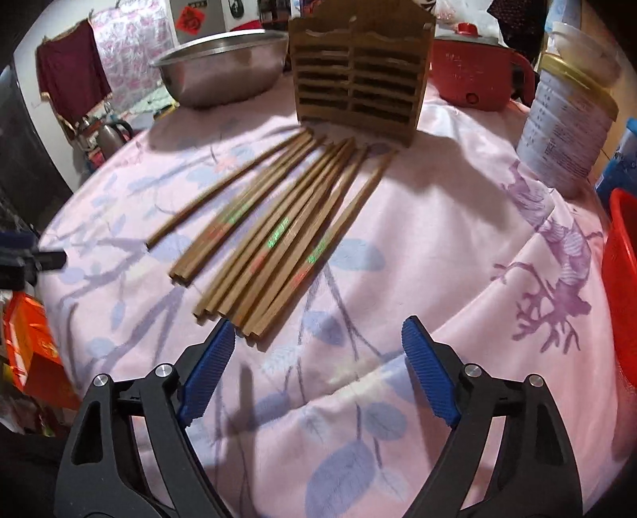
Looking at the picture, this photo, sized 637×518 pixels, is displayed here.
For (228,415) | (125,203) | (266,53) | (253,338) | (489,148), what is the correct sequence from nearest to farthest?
1. (228,415)
2. (253,338)
3. (125,203)
4. (489,148)
5. (266,53)

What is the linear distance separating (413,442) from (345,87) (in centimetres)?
29.8

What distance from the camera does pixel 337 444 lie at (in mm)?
95

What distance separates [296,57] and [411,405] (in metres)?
0.32

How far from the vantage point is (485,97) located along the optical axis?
273 millimetres

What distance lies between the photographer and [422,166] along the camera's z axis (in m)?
0.21

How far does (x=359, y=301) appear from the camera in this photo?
14.1 cm

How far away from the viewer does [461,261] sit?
152mm

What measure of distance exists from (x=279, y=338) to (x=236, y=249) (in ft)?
0.23

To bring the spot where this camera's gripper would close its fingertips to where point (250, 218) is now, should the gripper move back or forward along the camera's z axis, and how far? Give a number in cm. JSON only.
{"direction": "forward", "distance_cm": 5.4}

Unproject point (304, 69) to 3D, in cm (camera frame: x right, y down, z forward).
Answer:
(-1.6, -20.3, 21.2)

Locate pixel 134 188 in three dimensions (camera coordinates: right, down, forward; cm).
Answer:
(-22.1, -8.0, 22.5)

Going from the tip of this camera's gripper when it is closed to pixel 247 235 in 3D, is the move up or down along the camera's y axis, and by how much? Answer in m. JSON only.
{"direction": "up", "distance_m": 0.051}

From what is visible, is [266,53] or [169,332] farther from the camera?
[266,53]

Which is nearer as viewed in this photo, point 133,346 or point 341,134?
point 133,346

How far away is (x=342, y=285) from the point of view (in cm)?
14.7

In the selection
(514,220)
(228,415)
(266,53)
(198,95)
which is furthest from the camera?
(198,95)

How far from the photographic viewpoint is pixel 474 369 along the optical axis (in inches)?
2.66

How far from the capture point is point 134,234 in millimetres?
182

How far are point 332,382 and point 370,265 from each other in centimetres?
7.6

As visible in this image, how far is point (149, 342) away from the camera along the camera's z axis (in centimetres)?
12.7

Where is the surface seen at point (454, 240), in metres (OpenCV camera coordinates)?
(0.101, -0.011, 0.162)

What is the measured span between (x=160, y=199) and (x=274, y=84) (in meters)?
0.32

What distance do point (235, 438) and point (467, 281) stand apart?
17.0 centimetres

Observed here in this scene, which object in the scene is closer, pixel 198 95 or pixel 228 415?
pixel 228 415

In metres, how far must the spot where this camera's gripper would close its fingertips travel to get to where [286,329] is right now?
0.02

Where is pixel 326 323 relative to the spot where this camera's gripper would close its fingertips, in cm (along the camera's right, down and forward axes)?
(0.3, 0.2, 0.5)
